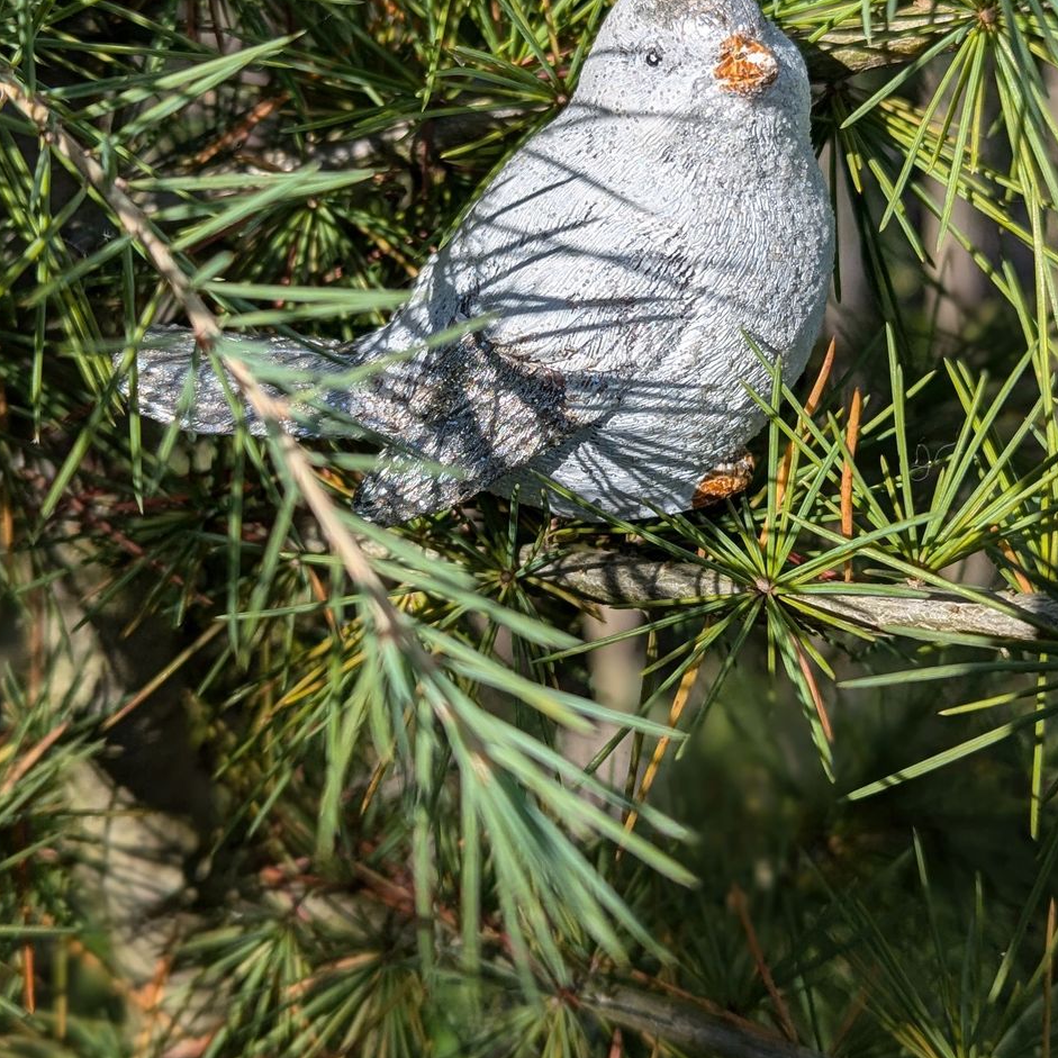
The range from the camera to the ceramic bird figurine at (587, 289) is 34.5 centimetres.
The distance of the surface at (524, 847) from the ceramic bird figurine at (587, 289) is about 11.0 centimetres.
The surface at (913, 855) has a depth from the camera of 48.5 centimetres.
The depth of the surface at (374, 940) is 42.6 centimetres.
